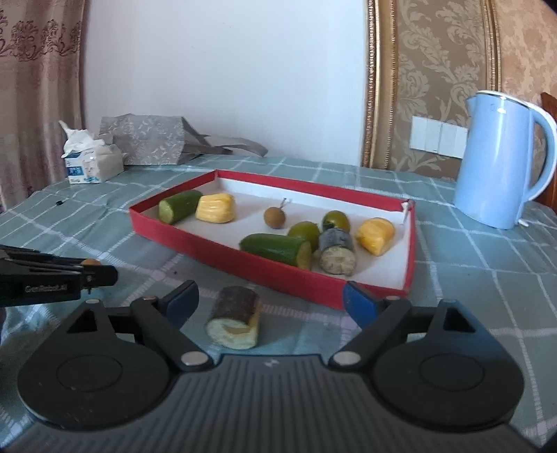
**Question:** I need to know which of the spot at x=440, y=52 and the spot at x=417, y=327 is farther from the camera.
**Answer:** The spot at x=440, y=52.

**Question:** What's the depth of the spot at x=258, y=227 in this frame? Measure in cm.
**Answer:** 31.6 cm.

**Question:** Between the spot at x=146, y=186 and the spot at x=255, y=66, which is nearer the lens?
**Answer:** The spot at x=146, y=186.

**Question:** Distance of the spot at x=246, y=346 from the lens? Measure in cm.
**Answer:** 15.9 cm.

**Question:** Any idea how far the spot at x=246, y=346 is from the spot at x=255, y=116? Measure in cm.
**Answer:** 75.1 cm.

